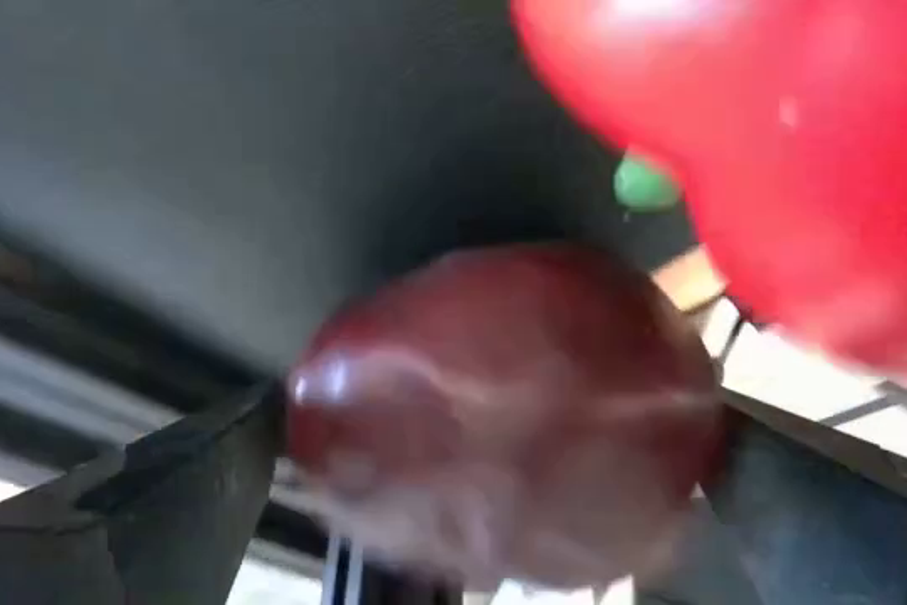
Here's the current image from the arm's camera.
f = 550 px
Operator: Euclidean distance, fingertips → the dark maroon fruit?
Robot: 30mm
